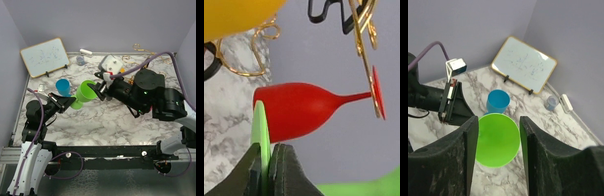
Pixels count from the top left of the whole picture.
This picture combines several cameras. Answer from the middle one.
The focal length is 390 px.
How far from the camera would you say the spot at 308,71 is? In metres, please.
0.919 m
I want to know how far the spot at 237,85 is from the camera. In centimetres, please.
73.2 cm
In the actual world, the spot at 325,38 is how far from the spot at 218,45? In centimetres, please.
47.0 cm
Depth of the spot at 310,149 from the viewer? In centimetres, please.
91.2 cm
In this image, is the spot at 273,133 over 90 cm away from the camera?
No
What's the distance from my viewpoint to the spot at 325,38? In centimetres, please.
91.2 cm
